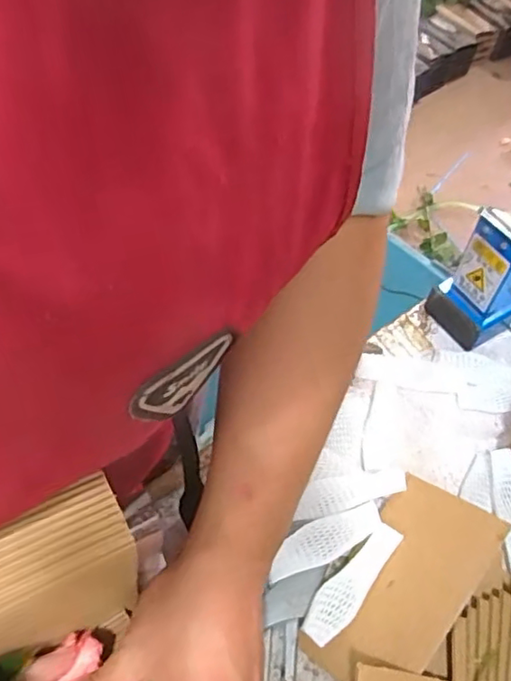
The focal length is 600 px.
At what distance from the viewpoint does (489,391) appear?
47.1 centimetres

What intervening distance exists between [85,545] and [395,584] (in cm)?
22.7

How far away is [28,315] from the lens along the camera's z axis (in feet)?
0.433

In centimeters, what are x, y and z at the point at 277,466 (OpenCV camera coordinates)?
(1.1, 6.4, 29.4)

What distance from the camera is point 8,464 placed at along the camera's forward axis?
0.524 feet

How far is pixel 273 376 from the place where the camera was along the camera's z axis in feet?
0.971

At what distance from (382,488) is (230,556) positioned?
0.502 feet

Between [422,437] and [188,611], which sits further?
[422,437]

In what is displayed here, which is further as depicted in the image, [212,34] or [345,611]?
[345,611]

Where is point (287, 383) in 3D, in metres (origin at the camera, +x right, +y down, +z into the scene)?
(0.016, 0.023, 0.296)

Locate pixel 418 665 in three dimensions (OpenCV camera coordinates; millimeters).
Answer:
(93, 187, 322)

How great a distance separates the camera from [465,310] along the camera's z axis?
1.696 feet

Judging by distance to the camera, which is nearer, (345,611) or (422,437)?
(345,611)

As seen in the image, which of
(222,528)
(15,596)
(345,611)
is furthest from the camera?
(345,611)

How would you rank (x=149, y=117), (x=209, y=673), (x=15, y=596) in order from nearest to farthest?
1. (x=149, y=117)
2. (x=15, y=596)
3. (x=209, y=673)

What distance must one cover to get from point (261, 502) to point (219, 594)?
0.155 feet

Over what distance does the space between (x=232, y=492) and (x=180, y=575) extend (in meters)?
0.048

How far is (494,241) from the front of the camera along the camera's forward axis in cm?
45.3

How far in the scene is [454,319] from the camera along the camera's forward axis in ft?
1.687

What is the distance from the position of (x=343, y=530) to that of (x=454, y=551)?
0.070 meters

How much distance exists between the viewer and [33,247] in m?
0.126

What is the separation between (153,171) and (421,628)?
0.311 m

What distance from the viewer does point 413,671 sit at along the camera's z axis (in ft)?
1.045
